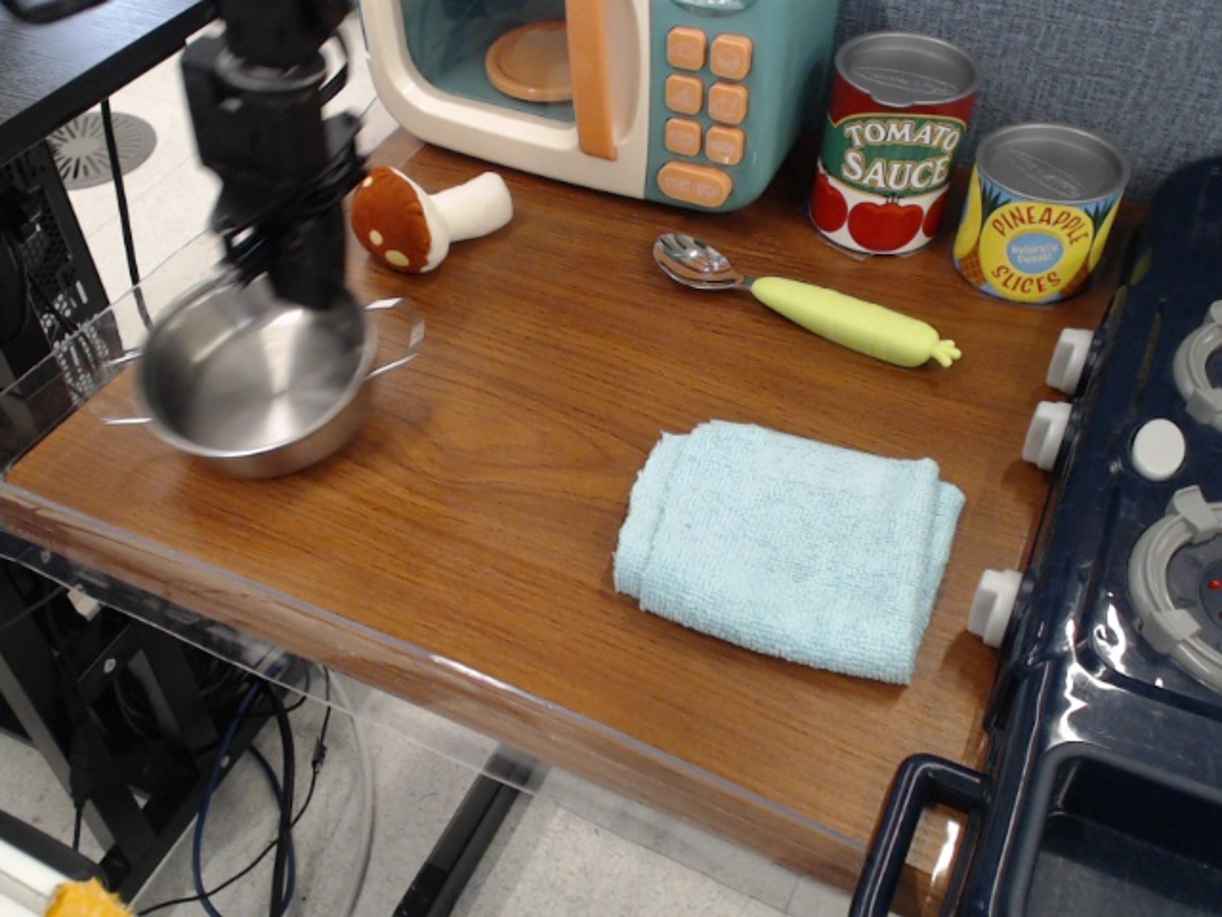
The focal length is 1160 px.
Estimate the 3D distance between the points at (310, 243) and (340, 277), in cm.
3.9
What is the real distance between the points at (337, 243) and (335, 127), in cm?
4.9
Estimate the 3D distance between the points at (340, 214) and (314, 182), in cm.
2.6
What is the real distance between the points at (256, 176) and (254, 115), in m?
0.026
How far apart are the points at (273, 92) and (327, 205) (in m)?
0.066
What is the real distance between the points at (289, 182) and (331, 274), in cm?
6.1
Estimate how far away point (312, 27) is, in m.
0.431
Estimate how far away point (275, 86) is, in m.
0.427
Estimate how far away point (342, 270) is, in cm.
51.0
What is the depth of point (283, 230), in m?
0.470
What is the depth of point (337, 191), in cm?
48.6
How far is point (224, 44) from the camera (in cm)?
44.7
